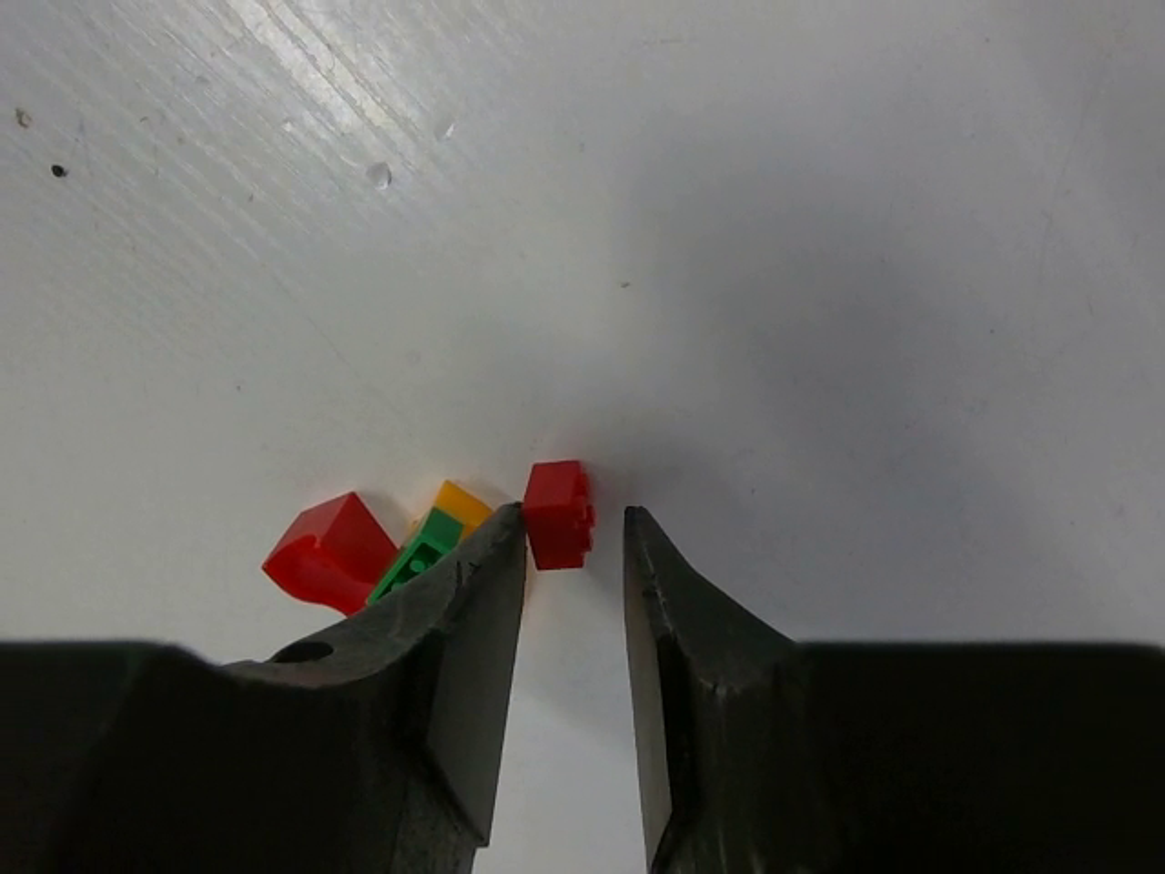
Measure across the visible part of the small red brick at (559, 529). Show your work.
Physical size ~ 2.2 cm
Edge pixels: (559, 461), (559, 569)
Size in pixels = 569 - 461 = 108 px
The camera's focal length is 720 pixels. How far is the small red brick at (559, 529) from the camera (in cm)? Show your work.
Depth = focal length * physical size / size in pixels = 720 * 2.2 / 108 = 14.7 cm
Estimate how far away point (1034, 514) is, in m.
0.15
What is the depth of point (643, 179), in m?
0.12
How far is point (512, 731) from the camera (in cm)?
19.5
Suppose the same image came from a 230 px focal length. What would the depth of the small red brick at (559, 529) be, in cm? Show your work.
Depth = focal length * physical size / size in pixels = 230 * 2.2 / 108 = 4.7 cm
